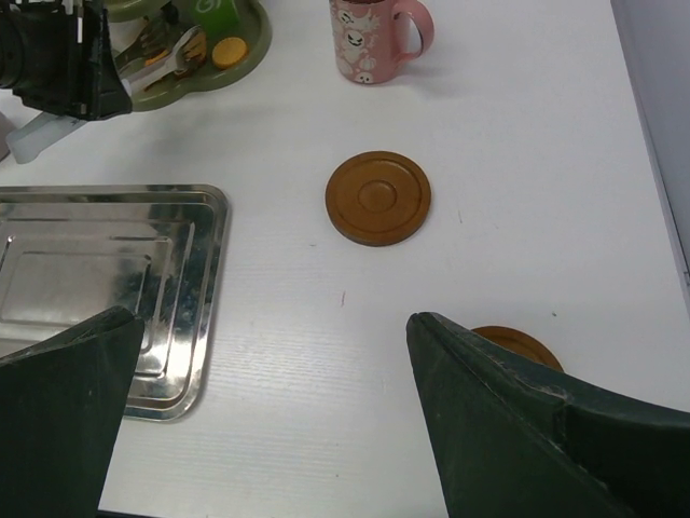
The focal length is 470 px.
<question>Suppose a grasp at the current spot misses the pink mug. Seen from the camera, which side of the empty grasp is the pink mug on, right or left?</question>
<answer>right</answer>
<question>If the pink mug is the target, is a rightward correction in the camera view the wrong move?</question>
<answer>no</answer>
